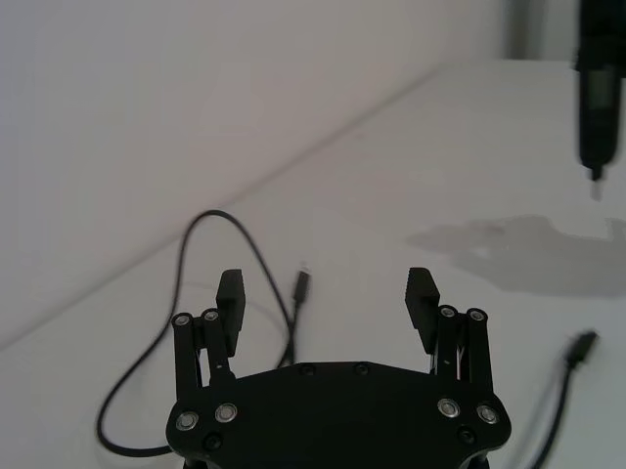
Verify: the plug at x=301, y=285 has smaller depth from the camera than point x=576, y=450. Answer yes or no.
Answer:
no
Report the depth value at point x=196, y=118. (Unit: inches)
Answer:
It's 16.6 in away.
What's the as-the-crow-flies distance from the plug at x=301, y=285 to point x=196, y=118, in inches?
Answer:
Roughly 8.8 in in a straight line.
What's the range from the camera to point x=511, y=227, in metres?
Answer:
The depth is 0.380 m.
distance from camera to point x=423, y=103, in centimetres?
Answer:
72.1 cm from the camera.
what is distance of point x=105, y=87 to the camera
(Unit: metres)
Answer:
The depth is 0.345 m.
